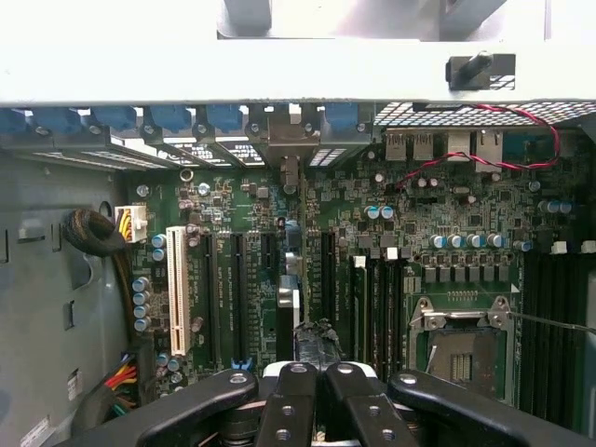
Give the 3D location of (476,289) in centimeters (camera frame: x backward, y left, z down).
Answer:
(-25.9, -12.7, 4.4)

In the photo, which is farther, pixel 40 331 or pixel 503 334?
pixel 503 334

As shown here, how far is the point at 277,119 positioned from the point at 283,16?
16.3cm

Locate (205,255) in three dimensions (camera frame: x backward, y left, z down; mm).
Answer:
(-249, 62, 19)

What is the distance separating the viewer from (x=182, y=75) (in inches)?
3.94

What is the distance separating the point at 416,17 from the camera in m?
0.26

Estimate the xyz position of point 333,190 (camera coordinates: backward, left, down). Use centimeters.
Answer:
(-25.2, -2.5, -2.6)

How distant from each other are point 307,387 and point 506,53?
108 millimetres

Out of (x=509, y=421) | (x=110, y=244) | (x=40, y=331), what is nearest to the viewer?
(x=509, y=421)

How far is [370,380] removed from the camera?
106 mm

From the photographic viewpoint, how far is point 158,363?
251 mm

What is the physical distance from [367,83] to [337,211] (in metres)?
0.16

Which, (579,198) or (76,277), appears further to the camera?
(579,198)

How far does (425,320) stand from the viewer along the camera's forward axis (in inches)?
10.08

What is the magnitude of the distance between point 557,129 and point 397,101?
18.1cm

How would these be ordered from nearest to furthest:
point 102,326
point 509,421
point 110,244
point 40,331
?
point 509,421 < point 40,331 < point 110,244 < point 102,326

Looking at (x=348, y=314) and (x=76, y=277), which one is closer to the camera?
(x=76, y=277)

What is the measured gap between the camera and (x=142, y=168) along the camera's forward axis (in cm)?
23.3

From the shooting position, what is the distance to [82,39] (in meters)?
0.26

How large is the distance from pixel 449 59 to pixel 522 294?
221 millimetres

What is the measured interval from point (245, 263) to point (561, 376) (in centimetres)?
24.2

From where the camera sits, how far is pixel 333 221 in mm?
254

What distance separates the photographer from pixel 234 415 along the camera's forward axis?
93 mm
